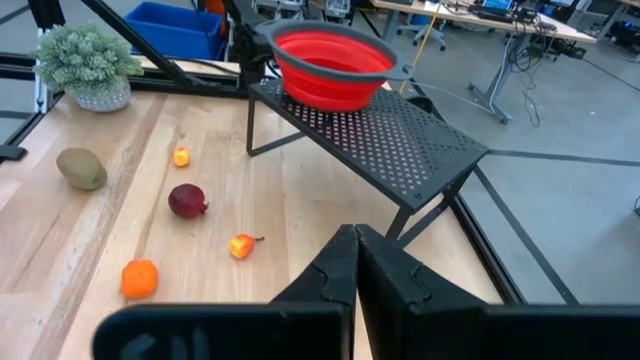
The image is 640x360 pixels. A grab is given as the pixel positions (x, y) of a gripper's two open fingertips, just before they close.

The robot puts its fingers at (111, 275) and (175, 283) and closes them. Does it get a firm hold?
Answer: Yes

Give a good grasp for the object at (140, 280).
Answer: [[114, 285], [167, 282]]

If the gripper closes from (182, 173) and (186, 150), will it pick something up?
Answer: Yes

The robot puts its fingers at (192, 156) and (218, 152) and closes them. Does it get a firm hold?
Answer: No

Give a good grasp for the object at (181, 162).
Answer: [[168, 162], [195, 160]]

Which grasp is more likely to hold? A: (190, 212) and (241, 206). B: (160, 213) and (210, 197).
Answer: B

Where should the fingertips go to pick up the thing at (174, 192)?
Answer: [[161, 212], [214, 204]]

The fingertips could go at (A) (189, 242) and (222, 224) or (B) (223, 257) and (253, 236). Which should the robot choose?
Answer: B

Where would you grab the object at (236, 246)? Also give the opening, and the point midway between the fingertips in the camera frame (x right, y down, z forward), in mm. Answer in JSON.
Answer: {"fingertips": [[226, 233], [262, 263]], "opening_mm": 71, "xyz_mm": [-105, 90, 441]}

